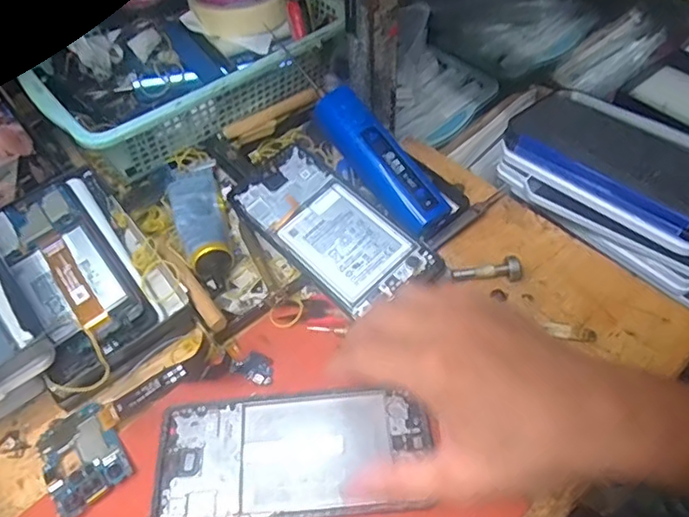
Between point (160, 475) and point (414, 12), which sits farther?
point (414, 12)

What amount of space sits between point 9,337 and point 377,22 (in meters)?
0.324

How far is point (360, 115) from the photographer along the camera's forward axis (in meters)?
0.435

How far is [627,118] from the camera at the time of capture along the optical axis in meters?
0.468

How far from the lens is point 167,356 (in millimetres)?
390

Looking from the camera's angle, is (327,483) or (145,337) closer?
(327,483)

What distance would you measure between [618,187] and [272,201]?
9.93 inches

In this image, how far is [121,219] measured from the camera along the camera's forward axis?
16.89 inches

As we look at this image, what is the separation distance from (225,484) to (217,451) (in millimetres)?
21

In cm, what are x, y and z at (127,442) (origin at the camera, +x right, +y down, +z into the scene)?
(-13.2, 11.3, 35.0)

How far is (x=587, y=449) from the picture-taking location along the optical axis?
26.0 cm

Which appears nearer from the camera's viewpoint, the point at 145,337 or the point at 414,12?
the point at 145,337

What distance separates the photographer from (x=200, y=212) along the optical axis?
0.443 metres

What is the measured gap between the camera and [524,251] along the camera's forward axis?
42.8 centimetres

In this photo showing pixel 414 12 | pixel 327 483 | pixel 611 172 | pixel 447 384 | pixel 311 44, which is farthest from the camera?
pixel 414 12

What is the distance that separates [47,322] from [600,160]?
402 mm

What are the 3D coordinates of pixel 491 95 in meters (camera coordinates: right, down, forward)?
(0.175, -0.194, 0.682)

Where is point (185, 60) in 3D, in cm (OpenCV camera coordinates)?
(-13.8, -17.2, 49.9)

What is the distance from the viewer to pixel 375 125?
0.431 metres

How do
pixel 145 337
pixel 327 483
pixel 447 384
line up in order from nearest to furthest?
pixel 447 384
pixel 327 483
pixel 145 337

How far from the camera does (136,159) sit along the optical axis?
1.510 feet

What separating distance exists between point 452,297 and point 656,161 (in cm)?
23.2

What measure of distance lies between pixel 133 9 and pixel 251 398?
0.393 metres
